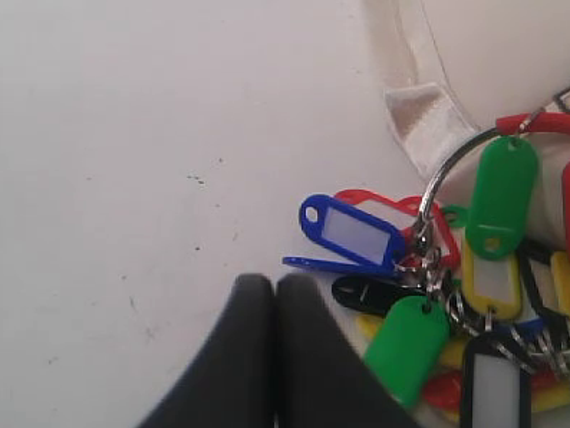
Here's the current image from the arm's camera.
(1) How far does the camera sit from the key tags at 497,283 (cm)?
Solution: 27.0 cm
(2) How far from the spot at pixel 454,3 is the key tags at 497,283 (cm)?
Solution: 13.0 cm
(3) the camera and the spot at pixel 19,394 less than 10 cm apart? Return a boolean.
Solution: false
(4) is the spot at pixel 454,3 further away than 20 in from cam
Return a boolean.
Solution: false
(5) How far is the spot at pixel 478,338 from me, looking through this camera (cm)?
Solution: 24.8 cm
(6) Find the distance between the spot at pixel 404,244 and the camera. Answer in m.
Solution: 0.279 m
